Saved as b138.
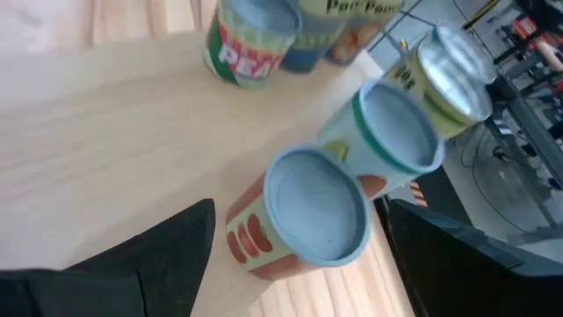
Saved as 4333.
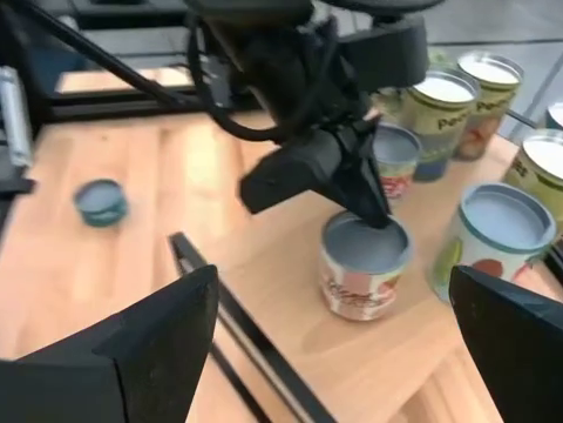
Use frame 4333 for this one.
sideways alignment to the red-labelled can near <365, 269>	1.2in right
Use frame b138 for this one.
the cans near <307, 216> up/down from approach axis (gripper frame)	0.9in down
